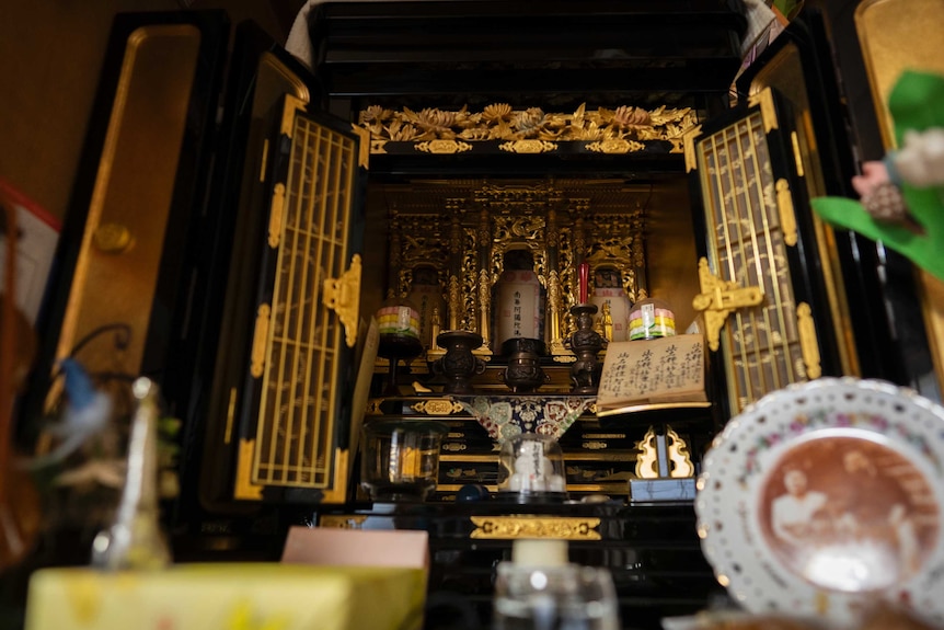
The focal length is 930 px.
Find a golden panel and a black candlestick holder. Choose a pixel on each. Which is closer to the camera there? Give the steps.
Golden panel: at (308, 313), depth ≈ 87.9 cm
Black candlestick holder: at (586, 350), depth ≈ 118.0 cm
Depths: 87.9 < 118.0
Closer to the camera: golden panel
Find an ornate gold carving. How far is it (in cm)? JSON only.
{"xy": [526, 126], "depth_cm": 110.3}
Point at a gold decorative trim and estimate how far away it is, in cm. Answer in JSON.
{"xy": [534, 527], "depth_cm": 80.9}
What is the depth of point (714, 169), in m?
0.959
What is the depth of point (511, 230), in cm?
140.9
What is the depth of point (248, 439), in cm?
80.3
